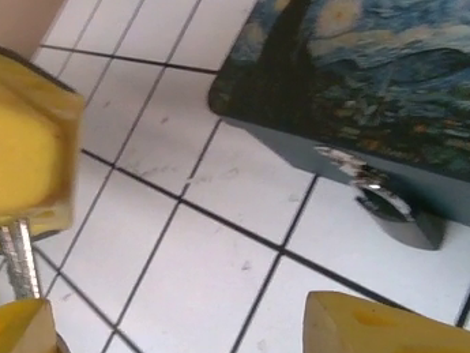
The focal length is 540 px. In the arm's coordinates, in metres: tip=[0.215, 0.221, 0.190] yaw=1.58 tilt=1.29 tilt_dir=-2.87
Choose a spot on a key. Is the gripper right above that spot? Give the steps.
Key: pixel (15, 265)
Spot straight below the gripper: below the picture
Offset right in the picture ≈ -0.025 m
Offset up in the picture ≈ 0.012 m
Picture right, in the arm's axes = (cos(yaw), sin(yaw)) = (cos(1.58), sin(1.58)) = (-0.009, 1.000)
Picture up, in the arm's axes = (-sin(yaw), cos(yaw)) = (-1.000, -0.009)
Move = offset right · picture right + offset up · picture up = -0.025 · (-0.009, 1.000) + 0.012 · (-1.000, -0.009) = (-0.012, -0.025) m
New position = tip + move = (0.215, 0.221) + (-0.012, -0.025) = (0.203, 0.196) m
Distance to move = √((-0.012)² + (-0.025)²) = 0.028 m
Lined up (within 0.02 m)? 0.028 ≥ 0.02, so no
